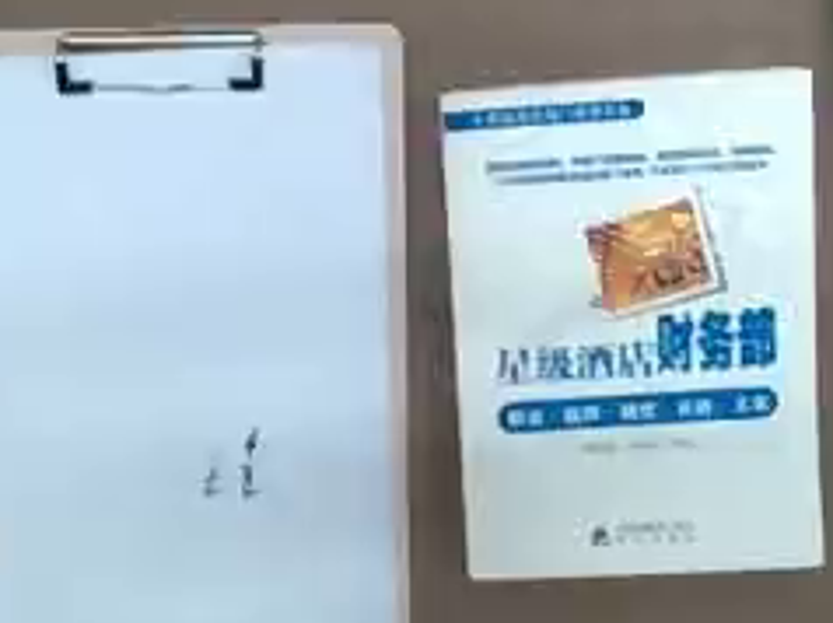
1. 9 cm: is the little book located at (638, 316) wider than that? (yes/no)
yes
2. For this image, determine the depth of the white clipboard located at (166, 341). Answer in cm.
approx. 65.3 cm
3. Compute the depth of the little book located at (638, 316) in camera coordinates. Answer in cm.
approx. 63.9 cm
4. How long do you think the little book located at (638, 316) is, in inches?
approx. 9.7 in
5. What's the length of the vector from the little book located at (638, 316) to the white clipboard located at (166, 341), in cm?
approx. 22.5 cm
